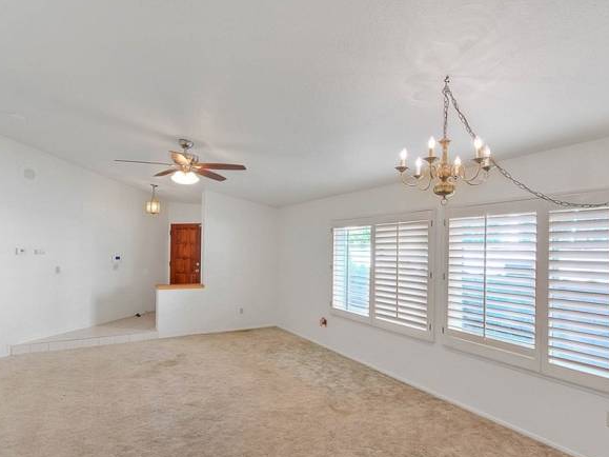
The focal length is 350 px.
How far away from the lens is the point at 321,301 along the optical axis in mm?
5830

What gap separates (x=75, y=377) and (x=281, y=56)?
4.39m

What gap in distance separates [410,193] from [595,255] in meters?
1.94

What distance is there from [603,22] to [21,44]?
3412mm

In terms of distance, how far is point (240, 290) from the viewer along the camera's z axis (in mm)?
6964

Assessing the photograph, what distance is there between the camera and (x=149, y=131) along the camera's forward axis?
12.3 ft

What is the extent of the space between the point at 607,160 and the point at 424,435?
8.59ft

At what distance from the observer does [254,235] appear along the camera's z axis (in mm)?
7159

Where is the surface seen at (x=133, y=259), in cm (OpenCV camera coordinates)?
(-371, 68, 757)

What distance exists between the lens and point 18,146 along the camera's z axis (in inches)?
207

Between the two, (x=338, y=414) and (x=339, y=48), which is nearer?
(x=339, y=48)

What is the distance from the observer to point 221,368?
4.62 m

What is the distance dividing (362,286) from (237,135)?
2.69 m

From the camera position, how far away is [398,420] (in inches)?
125

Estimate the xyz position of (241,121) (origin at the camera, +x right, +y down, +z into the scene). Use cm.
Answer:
(-57, -97, 320)

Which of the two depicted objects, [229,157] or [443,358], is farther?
[229,157]

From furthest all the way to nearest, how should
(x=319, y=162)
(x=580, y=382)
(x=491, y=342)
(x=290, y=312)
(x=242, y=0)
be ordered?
1. (x=290, y=312)
2. (x=319, y=162)
3. (x=491, y=342)
4. (x=580, y=382)
5. (x=242, y=0)

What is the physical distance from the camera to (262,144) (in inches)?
148

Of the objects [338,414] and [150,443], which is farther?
[338,414]

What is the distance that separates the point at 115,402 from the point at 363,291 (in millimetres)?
3205

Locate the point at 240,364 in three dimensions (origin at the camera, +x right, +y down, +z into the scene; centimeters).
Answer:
(-88, 188, 474)

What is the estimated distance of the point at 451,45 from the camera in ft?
5.73

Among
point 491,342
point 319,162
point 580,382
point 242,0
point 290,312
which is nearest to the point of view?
point 242,0
